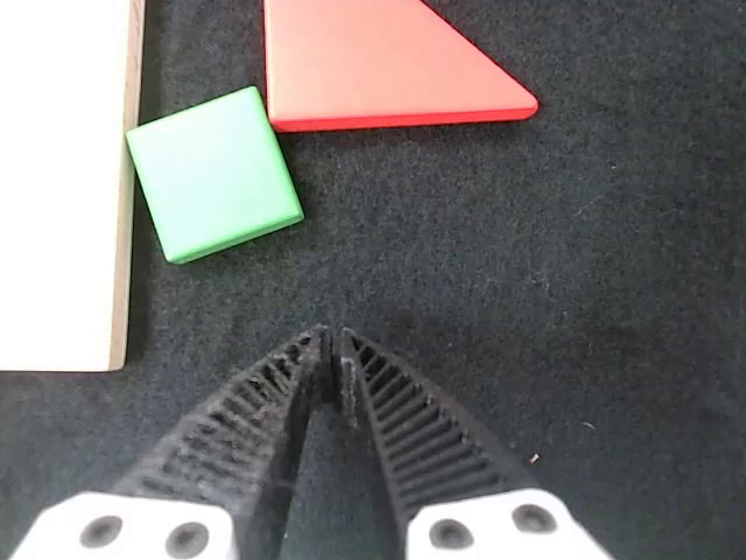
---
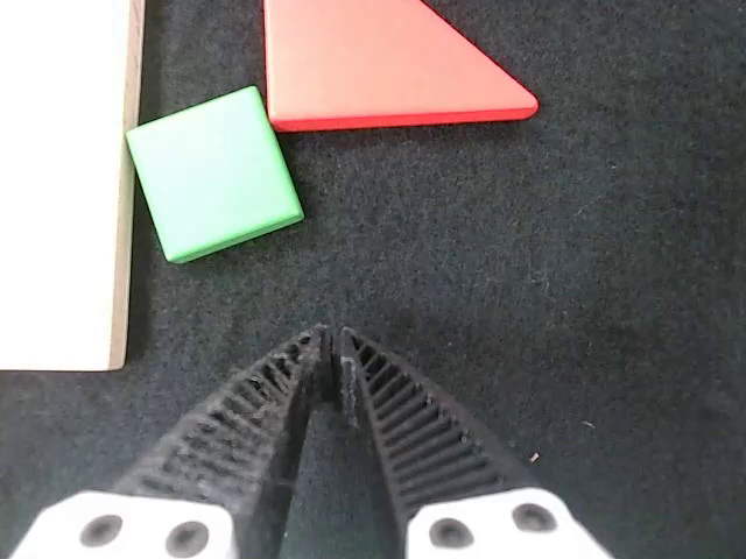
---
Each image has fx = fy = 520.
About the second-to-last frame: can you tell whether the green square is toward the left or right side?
left

